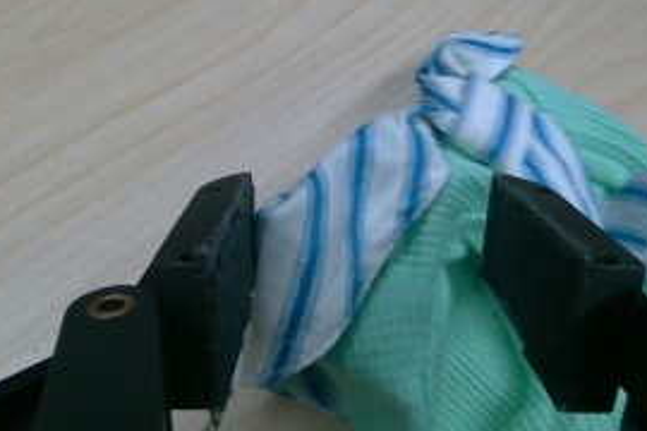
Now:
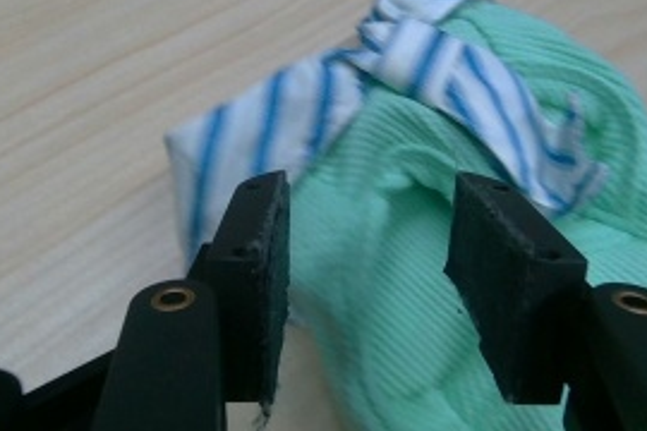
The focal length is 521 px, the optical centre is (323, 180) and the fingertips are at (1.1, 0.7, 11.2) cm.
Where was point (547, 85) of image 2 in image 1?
[588, 156]
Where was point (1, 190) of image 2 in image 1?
out of view
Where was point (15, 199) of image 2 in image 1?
[11, 278]
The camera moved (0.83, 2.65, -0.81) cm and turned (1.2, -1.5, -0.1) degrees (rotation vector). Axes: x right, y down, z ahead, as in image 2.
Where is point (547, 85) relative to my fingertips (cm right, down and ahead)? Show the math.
Same point in image 1: (588, 156)
Lens distortion: small
Without the rotation = (588, 156) rotated by (-1.2, 1.5, 0.1) degrees = (605, 167)
Parallax in y = 167 - 85 = 82 px
Pixels from centre = 167 - 180 = -13 px
Depth = (focal length · move down - pixels from centre · move ahead) / parallax = (521 · 2.65 - (-13) · (-0.81)) / 82 = (1380.65 - 10.53) / 82 = 1370.12 / 82 = 16.7 cm
Right of the camera = (x - centre x) · depth / focal length = (547 - 323) · 16.7 / 521 = 7.2 cm
Down from the camera = (y - centre y) · depth / focal length = (85 - 180) · 16.7 / 521 = -3.0 cm
Offset = (right, down, depth) - fingertips = (7.2, -3.0, 16.7) - (1.1, 0.7, 11.2) = (6.1, -3.7, 5.5) cm
Between the fingers? no
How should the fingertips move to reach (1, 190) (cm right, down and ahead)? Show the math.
Same point in image 1: out of view, so can't triangulate
Depth ≈ 16.7 cm
Right of the camera = (x - centre x) · depth / focal length = (1 - 323) · 16.7 / 521 = -10.3 cm
Down from the camera = (y - centre y) · depth / focal length = (190 - 180) · 16.7 / 521 = 0.3 cm
Offset = (right, down, depth) - fingertips = (-10.3, 0.3, 16.7) - (1.1, 0.7, 11.2) = (-11.4, -0.4, 5.5) cm
Between the fingers? no
